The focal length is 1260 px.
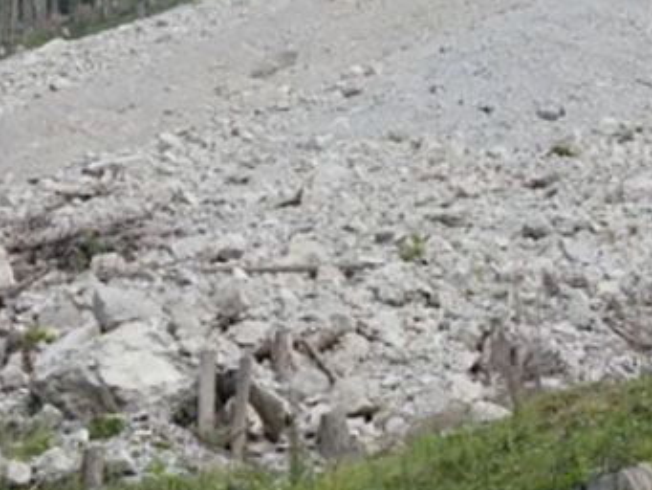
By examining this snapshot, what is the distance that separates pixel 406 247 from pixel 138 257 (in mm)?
4016

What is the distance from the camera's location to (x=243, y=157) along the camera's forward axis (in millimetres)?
23984

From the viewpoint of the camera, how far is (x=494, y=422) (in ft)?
40.5

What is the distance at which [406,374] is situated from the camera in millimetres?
15214

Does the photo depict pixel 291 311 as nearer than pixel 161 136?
Yes

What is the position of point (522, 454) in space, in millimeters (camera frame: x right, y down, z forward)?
(1624, 1719, 10578)

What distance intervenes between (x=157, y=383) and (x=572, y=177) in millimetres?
8810

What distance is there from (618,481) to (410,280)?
30.9 ft

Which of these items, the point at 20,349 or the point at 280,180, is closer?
the point at 20,349

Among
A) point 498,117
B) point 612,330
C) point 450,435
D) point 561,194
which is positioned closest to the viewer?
point 450,435

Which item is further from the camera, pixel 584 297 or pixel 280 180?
pixel 280 180

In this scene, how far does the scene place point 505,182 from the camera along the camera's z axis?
2091 cm

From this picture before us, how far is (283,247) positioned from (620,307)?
4.92 m

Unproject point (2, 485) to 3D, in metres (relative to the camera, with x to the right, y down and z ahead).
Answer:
(-3.38, 2.50, 13.41)

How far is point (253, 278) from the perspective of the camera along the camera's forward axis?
17490mm

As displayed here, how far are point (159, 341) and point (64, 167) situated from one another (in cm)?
1007

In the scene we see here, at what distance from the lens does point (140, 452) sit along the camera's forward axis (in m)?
13.8

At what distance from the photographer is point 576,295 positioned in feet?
55.0

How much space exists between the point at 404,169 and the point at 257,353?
23.7ft

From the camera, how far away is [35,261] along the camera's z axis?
19592 millimetres

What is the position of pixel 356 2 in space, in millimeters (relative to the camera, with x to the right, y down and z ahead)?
(889, -7025, 36359)

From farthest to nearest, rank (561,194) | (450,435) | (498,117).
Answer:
(498,117)
(561,194)
(450,435)

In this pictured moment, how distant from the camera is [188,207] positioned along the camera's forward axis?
2097cm
